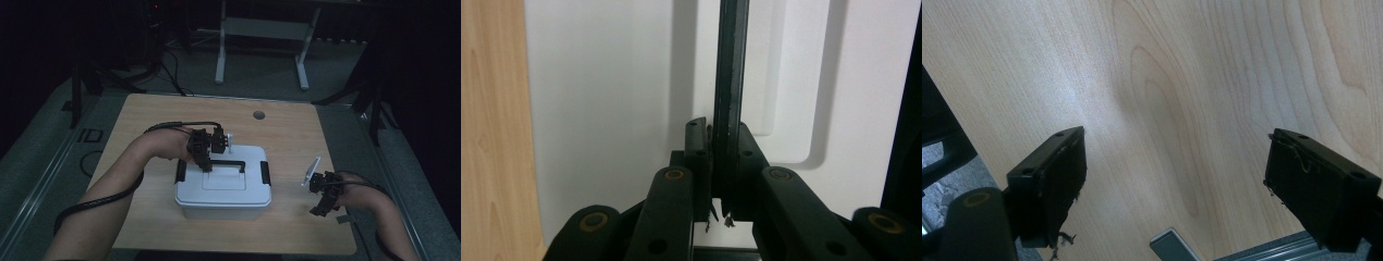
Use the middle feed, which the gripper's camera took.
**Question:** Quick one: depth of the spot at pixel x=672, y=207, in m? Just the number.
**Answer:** 0.062

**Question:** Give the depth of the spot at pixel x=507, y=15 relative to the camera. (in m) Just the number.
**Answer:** 0.242

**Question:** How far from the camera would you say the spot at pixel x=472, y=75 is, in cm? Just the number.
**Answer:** 25.5

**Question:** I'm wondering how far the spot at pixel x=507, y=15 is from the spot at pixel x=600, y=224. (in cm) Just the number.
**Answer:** 28.7

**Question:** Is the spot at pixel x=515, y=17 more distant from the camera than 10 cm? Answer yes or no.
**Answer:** yes

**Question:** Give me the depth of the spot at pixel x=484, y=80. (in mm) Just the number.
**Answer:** 256

